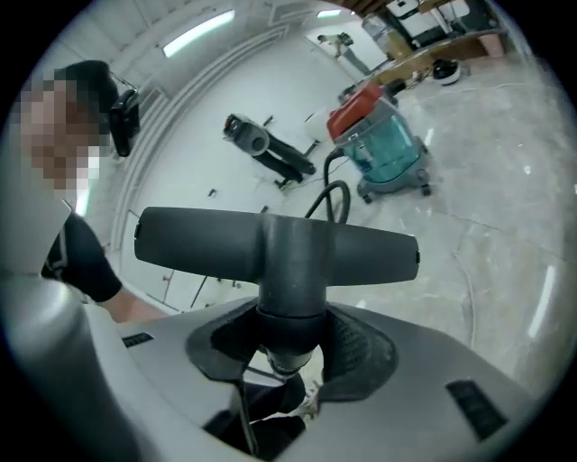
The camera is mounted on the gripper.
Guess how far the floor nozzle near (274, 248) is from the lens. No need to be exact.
8 cm

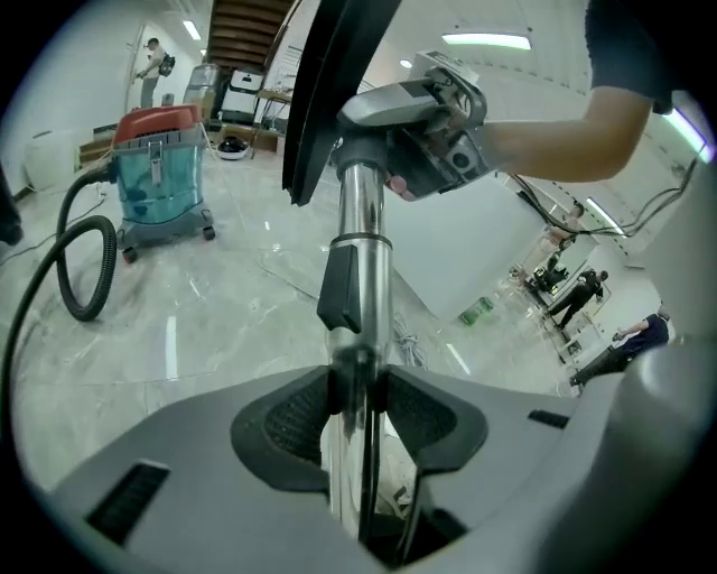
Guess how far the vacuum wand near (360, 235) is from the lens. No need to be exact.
11 cm

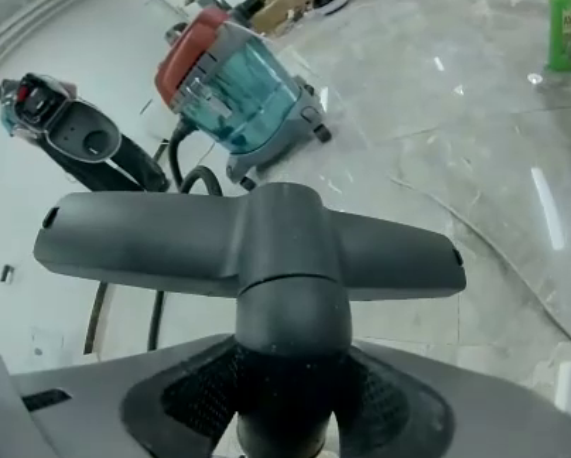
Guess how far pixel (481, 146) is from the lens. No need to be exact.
29 cm

